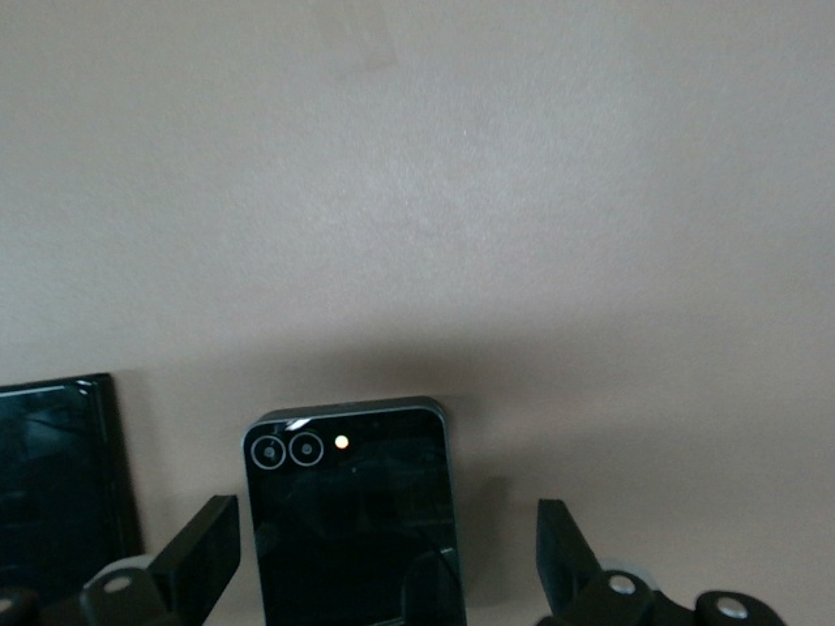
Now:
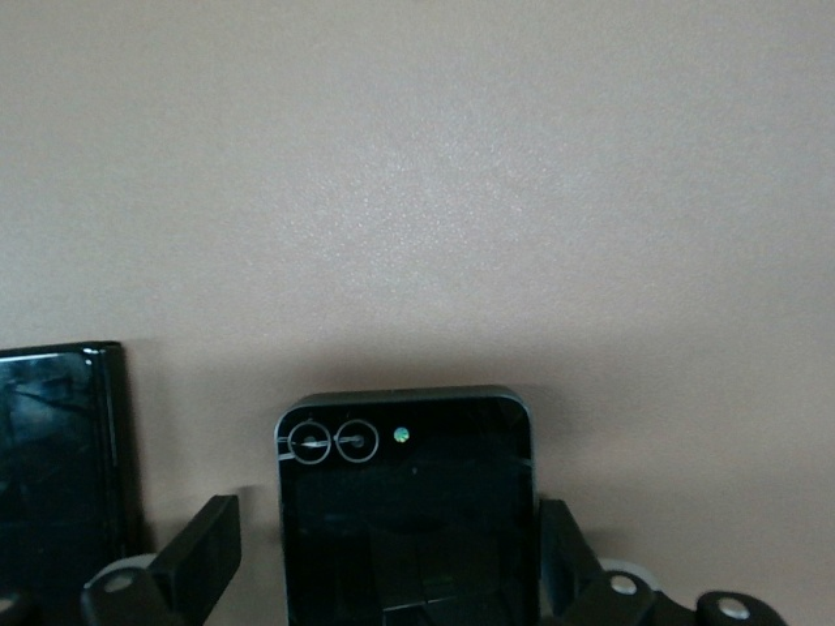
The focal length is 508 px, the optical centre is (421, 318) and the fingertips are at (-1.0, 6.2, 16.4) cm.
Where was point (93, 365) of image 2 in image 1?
[88, 395]
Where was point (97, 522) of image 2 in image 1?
[99, 519]
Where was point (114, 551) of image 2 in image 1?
[114, 540]
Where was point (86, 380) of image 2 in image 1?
[83, 407]
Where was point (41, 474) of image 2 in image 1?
[51, 483]
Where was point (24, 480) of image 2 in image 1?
[37, 489]
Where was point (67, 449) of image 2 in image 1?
[71, 463]
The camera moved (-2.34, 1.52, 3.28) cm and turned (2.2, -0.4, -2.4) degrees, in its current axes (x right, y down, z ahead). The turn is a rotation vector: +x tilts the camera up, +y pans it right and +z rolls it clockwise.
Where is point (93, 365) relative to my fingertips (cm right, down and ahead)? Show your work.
Match in image 1: (88, 395)
Lens distortion: small
Corrected for the turn = (88, 395) rotated by (-2.2, 0.4, 2.4) degrees = (88, 401)
Shift in y = 401 - 365 = 36 px
Pixels from centre = 401 - 318 = 83 px
Depth = (focal length · move down - pixels from centre · move ahead) / shift = (508 · 1.52 - 83 · 3.28) / 36 = (772.16 - 272.24) / 36 = 499.92 / 36 = 13.9 cm
Right of the camera = (x - centre x) · depth / focal length = (93 - 421) · 13.9 / 508 = -9.0 cm
Down from the camera = (y - centre y) · depth / focal length = (365 - 318) · 13.9 / 508 = 1.3 cm
Offset = (right, down, depth) - fingertips = (-9.0, 1.3, 13.9) - (-1.0, 6.2, 16.4) = (-8.0, -4.9, -2.5) cm
Is that point where the fingertips would close? no
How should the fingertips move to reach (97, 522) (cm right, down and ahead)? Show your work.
Match in image 1: (99, 519)
Lens distortion: small
Corrected for the turn = (99, 519) rotated by (-2.2, 0.4, 2.4) degrees = (90, 527)
Shift in x = 90 - 97 = -7 px, too small to triangulate
Depth ≈ 14.6 cm
Right of the camera ≈ -9.5 cm
Down from the camera ≈ 5.9 cm
Offset = (right, down, depth) - fingertips = (-9.5, 5.9, 14.6) - (-1.0, 6.2, 16.4) = (-8.5, -0.3, -1.8) cm
Is that point where the fingertips would close? no
